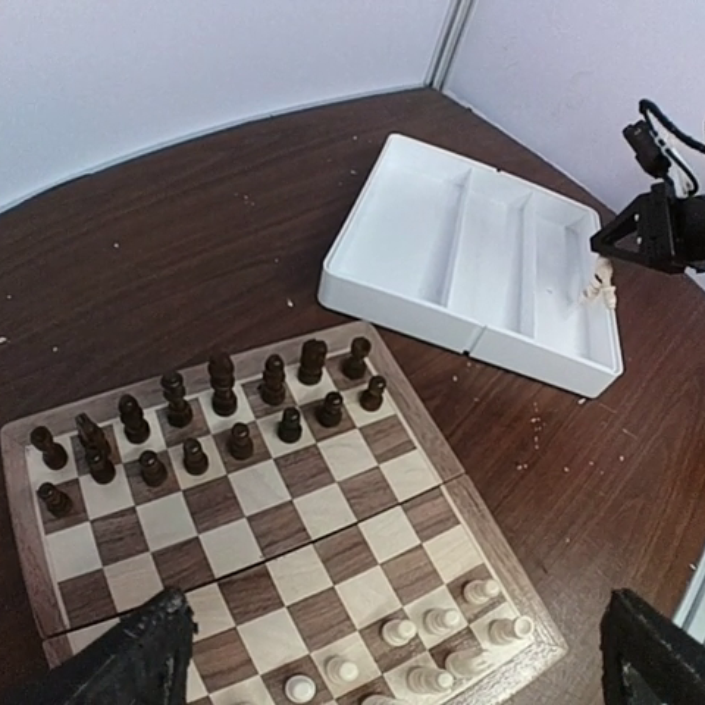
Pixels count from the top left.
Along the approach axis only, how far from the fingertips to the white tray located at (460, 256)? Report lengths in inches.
17.2 inches
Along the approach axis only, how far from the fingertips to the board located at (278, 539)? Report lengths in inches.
5.6 inches
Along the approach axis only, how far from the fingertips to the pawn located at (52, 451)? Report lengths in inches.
5.4 inches
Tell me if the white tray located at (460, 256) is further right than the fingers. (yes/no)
yes
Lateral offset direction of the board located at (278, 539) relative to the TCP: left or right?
left
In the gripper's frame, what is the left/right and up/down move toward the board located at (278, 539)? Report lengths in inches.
left by 2.8 inches, then down by 4.6 inches
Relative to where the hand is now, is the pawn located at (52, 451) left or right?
left
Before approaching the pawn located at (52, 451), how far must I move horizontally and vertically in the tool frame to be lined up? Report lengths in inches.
left by 8.2 inches, then down by 2.4 inches
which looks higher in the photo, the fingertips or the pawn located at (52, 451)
the pawn located at (52, 451)
